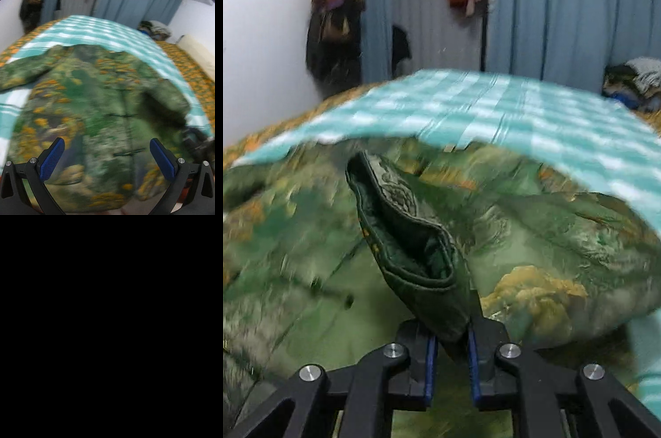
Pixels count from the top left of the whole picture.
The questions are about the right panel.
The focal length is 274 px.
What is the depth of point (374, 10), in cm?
178.3
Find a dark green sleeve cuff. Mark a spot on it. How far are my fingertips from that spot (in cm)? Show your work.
Where the fingertips would meet: pixel (453, 297), depth ≈ 12.9 cm
Dark green sleeve cuff: pixel (410, 229), depth ≈ 9.2 cm
Ahead = object depth - fingertip depth = 9.2 - 12.9 = -3.7 cm
Right of the fingertips ≈ -1.5 cm
Down from the fingertips ≈ -3.4 cm
Straight-line distance = √(ahead² + right² + down²) = √((-3.7)² + (-1.5)² + (-3.4)²) = 5.2 cm
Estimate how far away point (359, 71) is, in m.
2.179
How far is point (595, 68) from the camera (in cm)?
174.5
